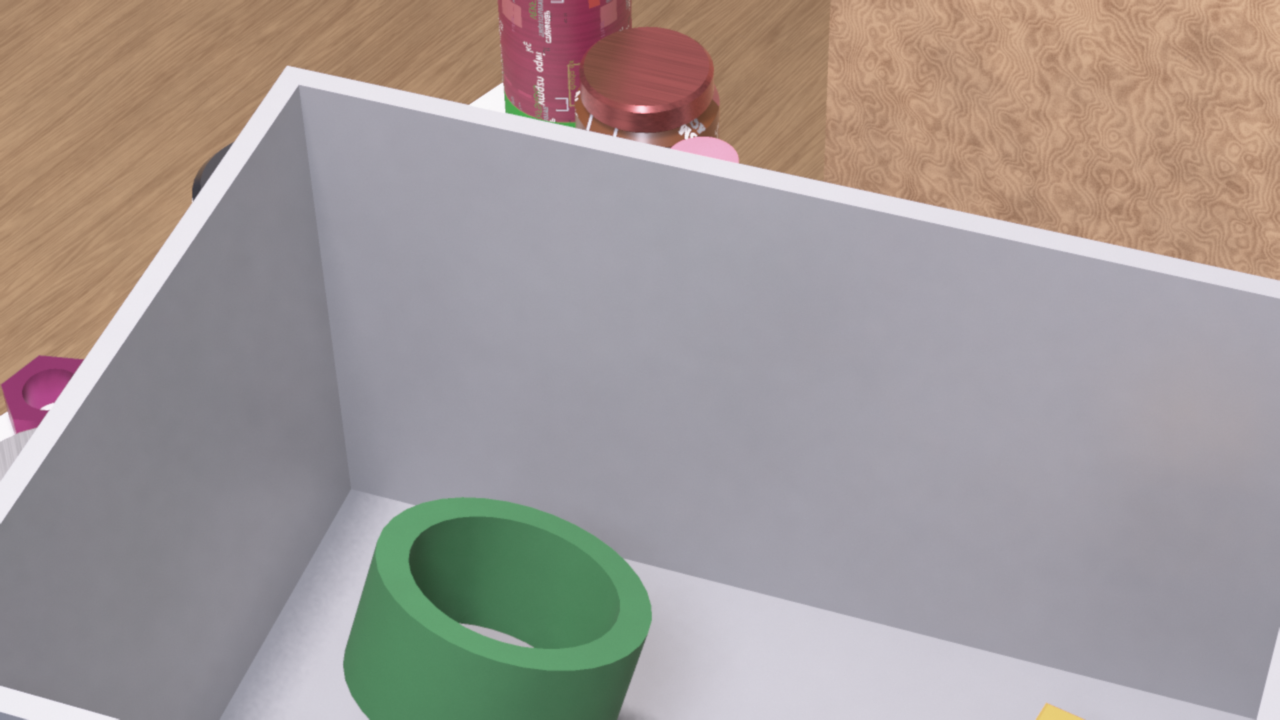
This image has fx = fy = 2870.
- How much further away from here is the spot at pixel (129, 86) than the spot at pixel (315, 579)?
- About 1465 millimetres
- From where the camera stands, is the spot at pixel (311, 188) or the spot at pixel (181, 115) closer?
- The spot at pixel (311, 188)
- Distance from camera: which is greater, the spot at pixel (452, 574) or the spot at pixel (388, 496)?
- The spot at pixel (388, 496)
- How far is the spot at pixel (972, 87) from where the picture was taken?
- About 1566 millimetres
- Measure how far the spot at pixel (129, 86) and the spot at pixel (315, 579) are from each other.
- About 1541 millimetres
